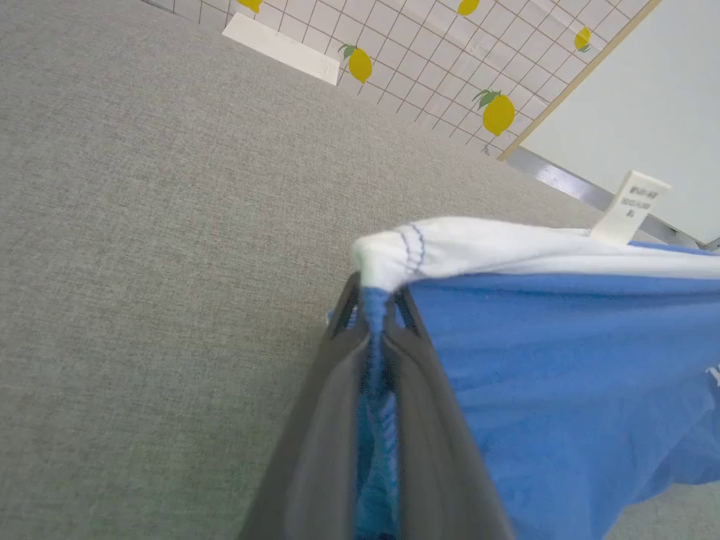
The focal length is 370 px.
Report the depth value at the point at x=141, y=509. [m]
0.119 m.
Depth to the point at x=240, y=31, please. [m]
0.654 m.
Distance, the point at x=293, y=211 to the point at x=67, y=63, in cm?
15.3 cm.
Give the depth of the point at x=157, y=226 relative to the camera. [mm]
168 mm.
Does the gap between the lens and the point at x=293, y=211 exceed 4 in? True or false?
True.
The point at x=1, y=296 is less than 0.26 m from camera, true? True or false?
True.
